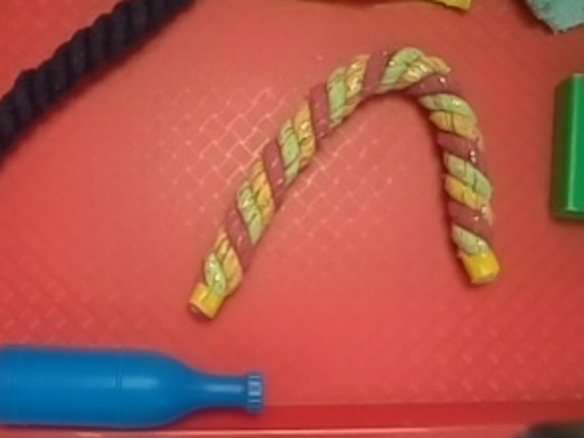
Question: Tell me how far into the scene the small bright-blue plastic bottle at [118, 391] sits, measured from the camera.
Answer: The camera is 239 millimetres from the small bright-blue plastic bottle at [118, 391].

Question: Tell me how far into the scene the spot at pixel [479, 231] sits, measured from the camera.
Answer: The camera is 276 millimetres from the spot at pixel [479, 231].

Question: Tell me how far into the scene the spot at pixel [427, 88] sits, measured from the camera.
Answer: The camera is 284 millimetres from the spot at pixel [427, 88].

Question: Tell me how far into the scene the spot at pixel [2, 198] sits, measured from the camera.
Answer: The camera is 274 millimetres from the spot at pixel [2, 198].

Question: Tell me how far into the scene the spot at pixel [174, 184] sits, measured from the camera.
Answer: The camera is 279 millimetres from the spot at pixel [174, 184].

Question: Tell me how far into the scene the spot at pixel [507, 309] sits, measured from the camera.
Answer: The camera is 279 millimetres from the spot at pixel [507, 309].

